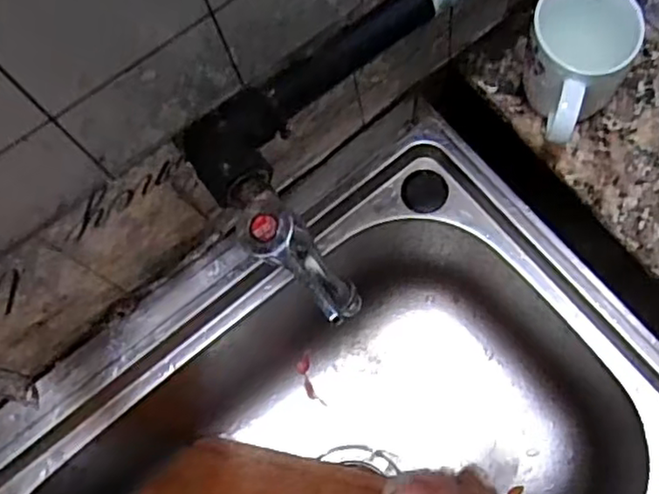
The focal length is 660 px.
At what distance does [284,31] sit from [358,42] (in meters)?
0.044

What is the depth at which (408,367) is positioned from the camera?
2.150 ft

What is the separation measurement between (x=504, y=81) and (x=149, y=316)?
333 mm

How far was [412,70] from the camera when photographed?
52.0cm

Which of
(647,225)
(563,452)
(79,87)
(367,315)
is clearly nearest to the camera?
(79,87)

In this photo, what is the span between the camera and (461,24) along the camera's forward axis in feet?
1.705

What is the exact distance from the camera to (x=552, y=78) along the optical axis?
461 millimetres

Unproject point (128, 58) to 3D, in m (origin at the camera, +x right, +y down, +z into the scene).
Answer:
(-0.092, -0.088, 0.337)

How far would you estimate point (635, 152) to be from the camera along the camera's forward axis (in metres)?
0.495

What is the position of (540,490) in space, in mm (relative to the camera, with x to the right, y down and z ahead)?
(200, 231, 586)

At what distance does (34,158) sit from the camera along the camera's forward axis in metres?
0.347

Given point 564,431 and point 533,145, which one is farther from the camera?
point 564,431

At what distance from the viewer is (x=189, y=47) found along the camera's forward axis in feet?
1.169

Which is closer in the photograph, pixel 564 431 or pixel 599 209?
pixel 599 209

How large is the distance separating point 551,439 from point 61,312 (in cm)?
42.9

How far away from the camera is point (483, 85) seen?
52.9cm

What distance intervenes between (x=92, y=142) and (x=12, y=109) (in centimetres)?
4.7

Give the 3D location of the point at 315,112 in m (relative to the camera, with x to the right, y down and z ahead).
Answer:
(-0.007, -0.094, 0.477)

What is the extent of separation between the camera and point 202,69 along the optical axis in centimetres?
37.3

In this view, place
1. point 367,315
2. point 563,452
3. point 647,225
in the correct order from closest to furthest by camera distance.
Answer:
point 647,225, point 563,452, point 367,315

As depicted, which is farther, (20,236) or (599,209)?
(599,209)

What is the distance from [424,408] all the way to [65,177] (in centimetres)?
41.2

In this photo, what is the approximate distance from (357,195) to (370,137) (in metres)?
0.050
